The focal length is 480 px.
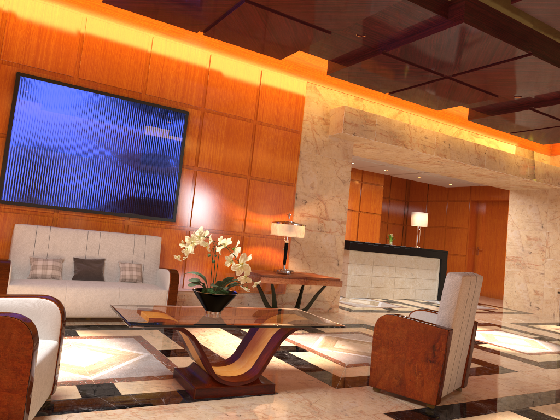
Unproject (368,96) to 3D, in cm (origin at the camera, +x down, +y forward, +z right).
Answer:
(-157, 806, 148)

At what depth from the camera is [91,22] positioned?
19.0ft

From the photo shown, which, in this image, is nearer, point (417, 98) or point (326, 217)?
point (417, 98)

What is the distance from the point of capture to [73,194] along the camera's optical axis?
5575 mm

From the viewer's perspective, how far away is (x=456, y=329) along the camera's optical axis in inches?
138

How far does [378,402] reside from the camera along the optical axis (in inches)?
135

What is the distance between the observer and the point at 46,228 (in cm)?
525

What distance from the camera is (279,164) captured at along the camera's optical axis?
23.3 ft

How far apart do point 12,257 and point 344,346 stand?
3607mm

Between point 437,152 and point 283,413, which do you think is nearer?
point 283,413

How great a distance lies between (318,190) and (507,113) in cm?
308

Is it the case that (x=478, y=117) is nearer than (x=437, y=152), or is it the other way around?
(x=478, y=117)

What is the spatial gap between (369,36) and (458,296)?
3.12m

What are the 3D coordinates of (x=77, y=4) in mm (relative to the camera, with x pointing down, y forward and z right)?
(-2197, 5724, -2393)

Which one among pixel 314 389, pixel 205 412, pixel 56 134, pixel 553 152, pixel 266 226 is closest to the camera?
pixel 205 412

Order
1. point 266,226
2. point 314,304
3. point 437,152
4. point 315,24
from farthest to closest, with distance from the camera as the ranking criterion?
point 437,152 → point 314,304 → point 266,226 → point 315,24

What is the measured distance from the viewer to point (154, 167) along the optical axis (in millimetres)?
6074

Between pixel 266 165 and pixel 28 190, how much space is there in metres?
3.07

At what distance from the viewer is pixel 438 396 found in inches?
132

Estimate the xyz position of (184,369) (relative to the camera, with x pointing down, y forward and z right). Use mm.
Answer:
(1293, 3494, -692)

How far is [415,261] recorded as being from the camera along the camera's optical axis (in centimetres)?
1078

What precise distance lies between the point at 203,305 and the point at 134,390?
696 mm

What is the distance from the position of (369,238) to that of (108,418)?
1092 cm
